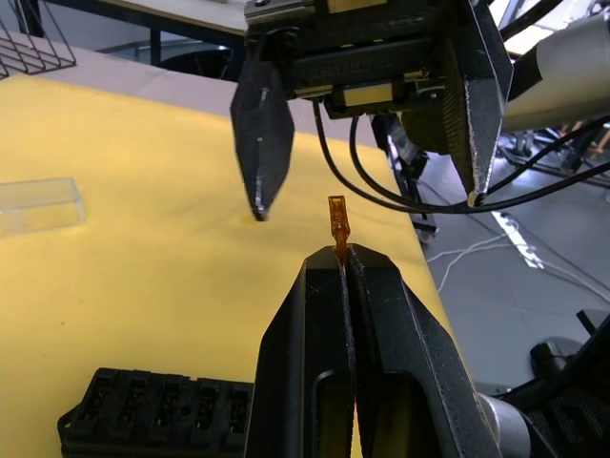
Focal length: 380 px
| the tan fuse located at (338, 221) z-depth (meters) | 0.097 |
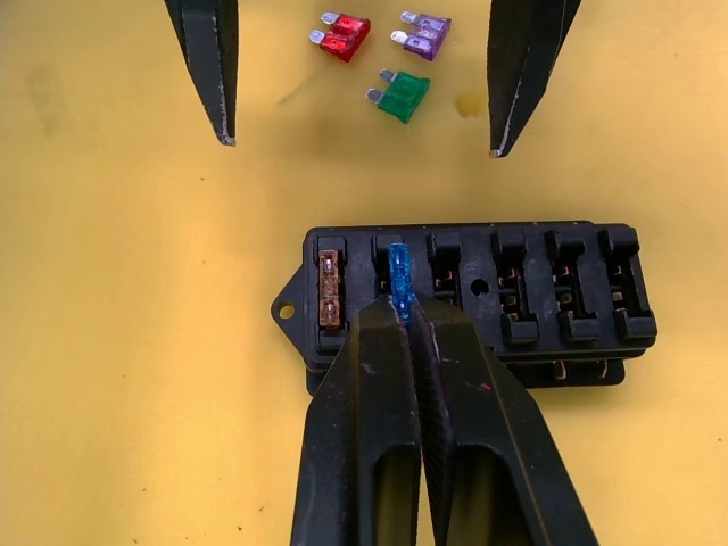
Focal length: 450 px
| the tiny translucent blue blade fuse located at (398, 270) z-depth (meters) | 0.107 |
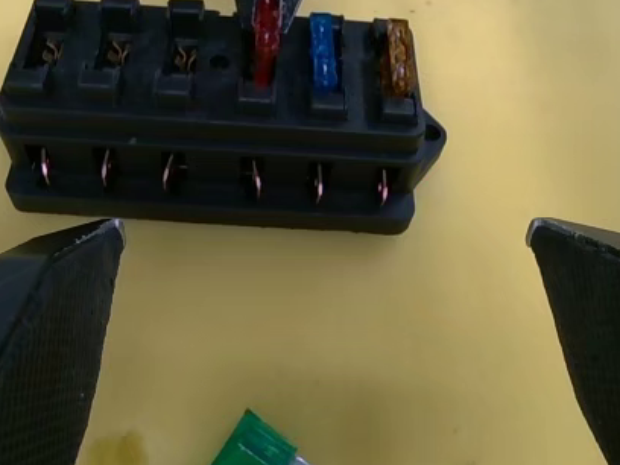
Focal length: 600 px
| the tan fuse located at (395, 56) z-depth (meters) | 0.136 |
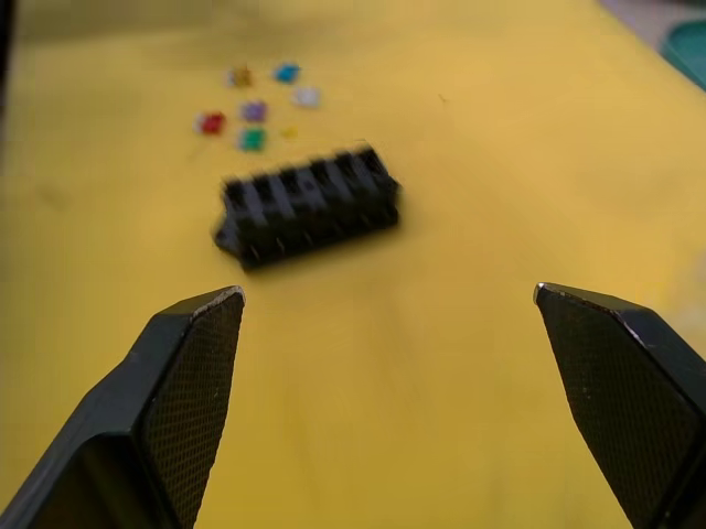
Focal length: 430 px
| the fuse box located at (308, 205) z-depth (meters) | 0.216 |
